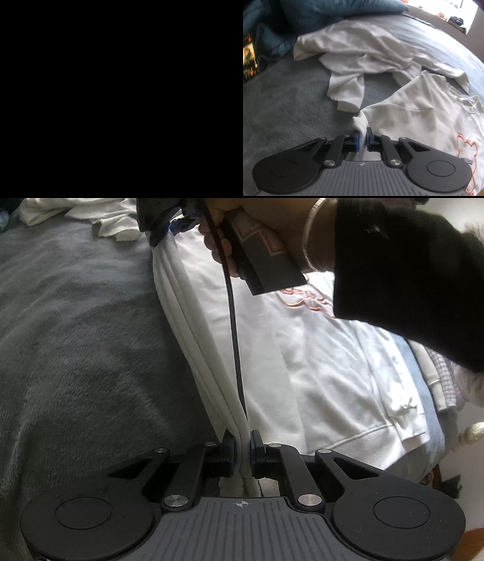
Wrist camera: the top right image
[request] Pixel (440, 36) — depth? Give it in inches.
[reply] approximately 23.3 in
[request] Check whether the distance from the camera to the dark blue duvet at (321, 13) is below 20 in. Write 1 for yes and 0 for no.
[reply] 1
[request] For this image, is the camera closer to pixel (393, 30) or not, when compared with the grey plush blanket at (288, 108)? Write 1 for yes and 0 for no.
[reply] 0
[request] Say the depth of pixel (294, 31). Give it in inches.
[reply] approximately 11.4 in
[request] Work out how far pixel (327, 110) is from the camera's viewpoint. Give it in inches.
[reply] approximately 7.8 in
[request] Out of pixel (309, 93) and pixel (372, 76), which one is the farther away?
[reply] pixel (372, 76)
[request] 2.9 in — is pixel (286, 122) closer than that to the camera? Write 1 for yes and 0 for no.
[reply] 0
